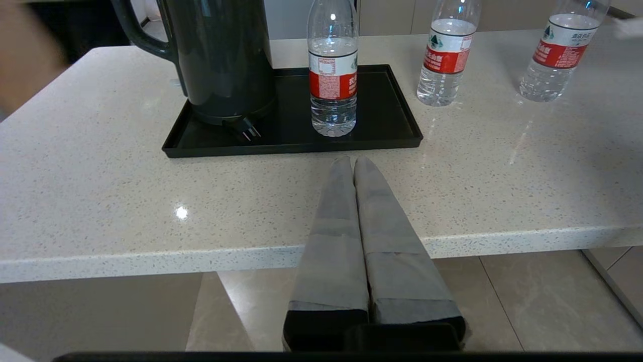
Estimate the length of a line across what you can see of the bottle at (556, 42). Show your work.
Actual span ≈ 6.2 cm
Opposite edges: (542, 36), (581, 55)
Span in pixels = √((581 − 542)² + (55 − 36)²) = 43 px
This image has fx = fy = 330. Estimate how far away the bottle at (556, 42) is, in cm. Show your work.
Distance from the camera = focal length × actual span ÷ span in pixels = 330 × 6.2 ÷ 43 = 47.6 cm
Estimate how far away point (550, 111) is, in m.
0.510
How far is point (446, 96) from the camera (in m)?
0.515
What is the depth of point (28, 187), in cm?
41.1
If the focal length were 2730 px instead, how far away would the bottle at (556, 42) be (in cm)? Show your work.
Distance from the camera = focal length × actual span ÷ span in pixels = 2730 × 6.2 ÷ 43 = 393.6 cm
